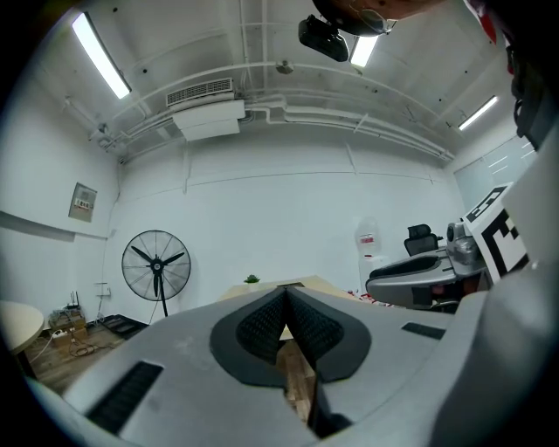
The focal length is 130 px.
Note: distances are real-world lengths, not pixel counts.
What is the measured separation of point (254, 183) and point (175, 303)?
6.153 feet

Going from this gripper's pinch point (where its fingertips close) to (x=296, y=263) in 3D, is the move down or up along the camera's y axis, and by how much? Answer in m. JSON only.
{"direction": "down", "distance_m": 0.421}

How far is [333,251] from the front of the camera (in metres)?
1.56

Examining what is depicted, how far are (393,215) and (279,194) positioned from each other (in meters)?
1.86

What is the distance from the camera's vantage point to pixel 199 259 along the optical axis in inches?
55.64

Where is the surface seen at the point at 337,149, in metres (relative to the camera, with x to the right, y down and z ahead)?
(0.941, -1.222, 1.944)

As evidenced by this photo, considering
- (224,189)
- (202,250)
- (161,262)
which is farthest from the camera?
(224,189)

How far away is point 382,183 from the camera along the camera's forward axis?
73.78 inches

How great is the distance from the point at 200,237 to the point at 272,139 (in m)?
1.78

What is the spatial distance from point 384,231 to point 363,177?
35.73 inches

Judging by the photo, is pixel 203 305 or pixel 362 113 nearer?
pixel 203 305

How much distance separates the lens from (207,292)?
1334mm

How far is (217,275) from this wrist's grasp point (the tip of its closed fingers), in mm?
1591

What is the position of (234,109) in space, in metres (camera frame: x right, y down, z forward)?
(-0.575, -1.399, 1.282)

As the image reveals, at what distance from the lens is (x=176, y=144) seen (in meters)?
1.75

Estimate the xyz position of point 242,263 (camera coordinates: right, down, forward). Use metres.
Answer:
(-0.446, 0.468, 1.450)

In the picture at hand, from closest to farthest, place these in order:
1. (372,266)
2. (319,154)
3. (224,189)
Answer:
(372,266) < (224,189) < (319,154)

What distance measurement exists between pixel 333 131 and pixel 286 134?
90.0 centimetres

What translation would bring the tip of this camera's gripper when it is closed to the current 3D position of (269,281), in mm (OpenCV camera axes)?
(-142, 619, 1317)

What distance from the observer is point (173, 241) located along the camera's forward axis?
1.21 meters

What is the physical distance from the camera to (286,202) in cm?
165.3

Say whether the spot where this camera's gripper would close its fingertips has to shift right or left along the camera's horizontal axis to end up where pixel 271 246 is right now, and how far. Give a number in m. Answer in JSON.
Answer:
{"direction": "left", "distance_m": 0.124}

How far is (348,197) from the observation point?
68.77 inches

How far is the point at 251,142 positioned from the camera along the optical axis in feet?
6.08

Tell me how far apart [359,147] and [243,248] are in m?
2.56

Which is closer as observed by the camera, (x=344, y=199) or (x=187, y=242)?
(x=187, y=242)

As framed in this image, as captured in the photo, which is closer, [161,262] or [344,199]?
[161,262]
